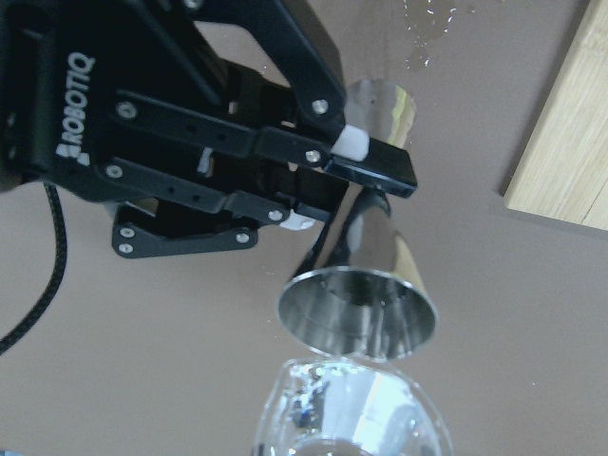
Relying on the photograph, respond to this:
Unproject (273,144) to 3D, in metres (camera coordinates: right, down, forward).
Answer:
(-0.011, -0.027, 0.144)

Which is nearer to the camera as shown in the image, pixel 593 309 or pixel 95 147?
pixel 95 147

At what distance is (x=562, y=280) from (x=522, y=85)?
0.21m

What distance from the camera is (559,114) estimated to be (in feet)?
1.09

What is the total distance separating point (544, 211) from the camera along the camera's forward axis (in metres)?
0.38

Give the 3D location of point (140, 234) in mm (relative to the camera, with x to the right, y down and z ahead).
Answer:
(-66, 3, 176)

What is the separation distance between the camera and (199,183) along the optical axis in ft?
0.50

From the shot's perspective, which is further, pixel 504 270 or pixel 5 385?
pixel 5 385

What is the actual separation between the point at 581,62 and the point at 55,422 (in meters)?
1.06

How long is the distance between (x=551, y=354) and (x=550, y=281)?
0.11 meters

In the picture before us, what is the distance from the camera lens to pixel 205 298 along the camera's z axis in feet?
1.88

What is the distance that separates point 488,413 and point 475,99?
42.2cm

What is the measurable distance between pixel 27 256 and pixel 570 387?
0.72 m

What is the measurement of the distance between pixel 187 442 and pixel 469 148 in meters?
0.74

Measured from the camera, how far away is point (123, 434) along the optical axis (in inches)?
33.97

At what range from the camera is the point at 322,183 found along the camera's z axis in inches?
7.18

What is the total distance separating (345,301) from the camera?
0.16 m

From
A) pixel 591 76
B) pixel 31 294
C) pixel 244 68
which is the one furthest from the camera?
pixel 31 294

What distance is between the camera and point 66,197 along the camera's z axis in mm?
526

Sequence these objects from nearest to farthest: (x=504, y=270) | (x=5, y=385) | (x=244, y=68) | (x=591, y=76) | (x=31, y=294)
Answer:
(x=244, y=68), (x=591, y=76), (x=504, y=270), (x=31, y=294), (x=5, y=385)

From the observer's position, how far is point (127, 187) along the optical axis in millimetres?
150

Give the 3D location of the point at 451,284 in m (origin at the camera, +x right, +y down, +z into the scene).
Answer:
(0.156, 0.062, 0.468)

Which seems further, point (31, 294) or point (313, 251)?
point (31, 294)
